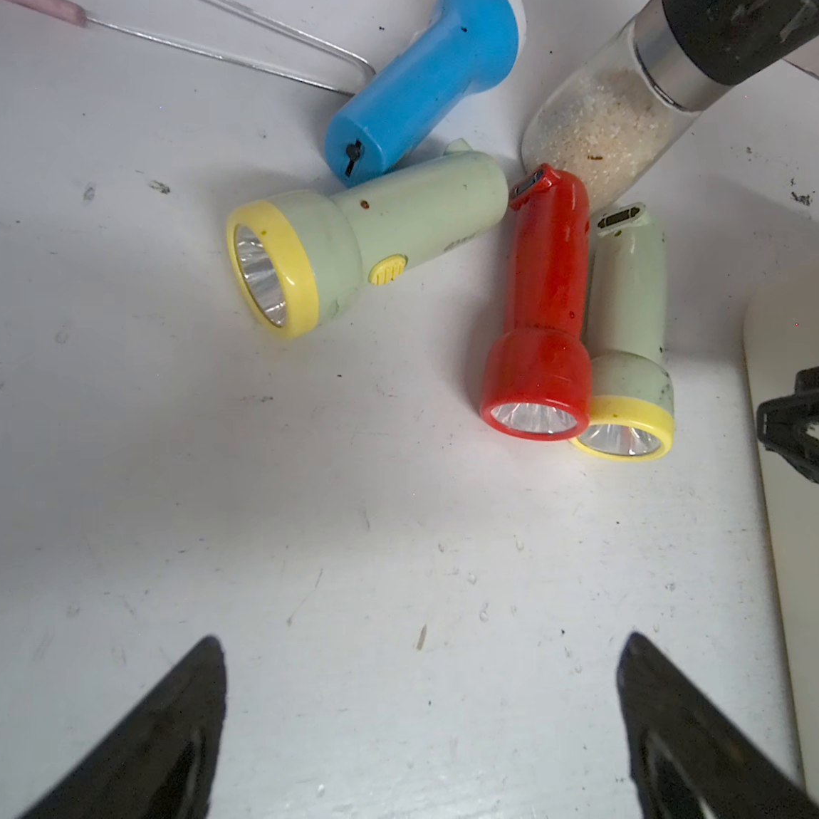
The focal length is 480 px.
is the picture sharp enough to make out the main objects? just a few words yes, reasonably sharp
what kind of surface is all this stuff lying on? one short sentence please it's all on a white, scuffed surface with little marks and specks on it.
Do we move right or left to line up with the red flashlight at column 540, row 313? right
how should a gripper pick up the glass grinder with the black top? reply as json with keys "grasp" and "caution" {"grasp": "close gently around the body and lift slowly", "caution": "the glass is smooth and breakable, so don't squeeze hard or drop it"}
